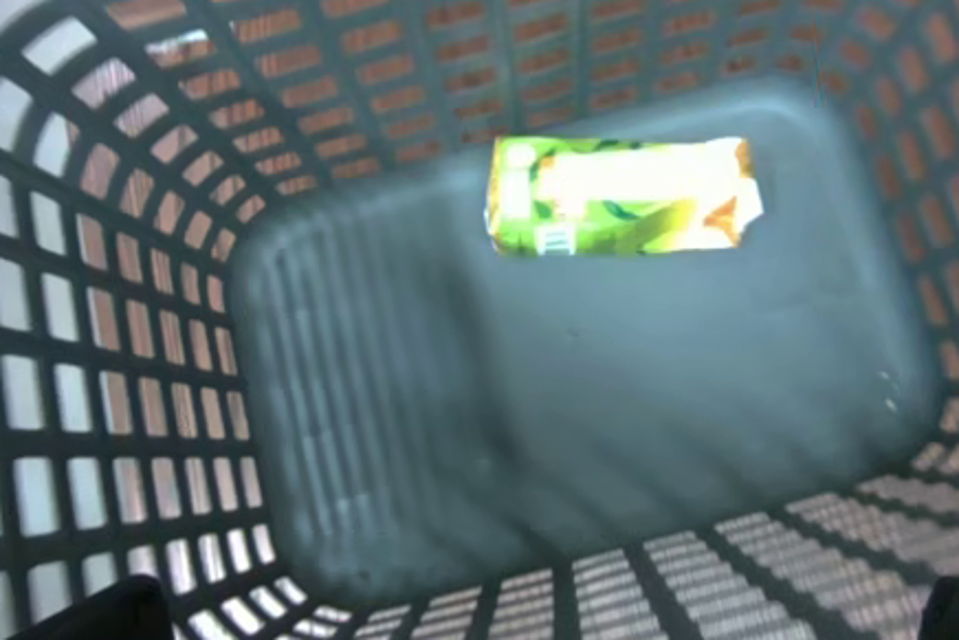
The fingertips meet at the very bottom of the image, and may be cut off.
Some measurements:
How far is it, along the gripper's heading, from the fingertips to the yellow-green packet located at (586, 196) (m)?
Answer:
approximately 0.286 meters
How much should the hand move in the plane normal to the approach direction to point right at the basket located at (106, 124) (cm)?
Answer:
17.2 centimeters left, then 3.3 centimeters up
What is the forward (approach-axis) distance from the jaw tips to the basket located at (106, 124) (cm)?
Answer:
approximately 23.0 centimeters
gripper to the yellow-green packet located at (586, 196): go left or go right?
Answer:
right
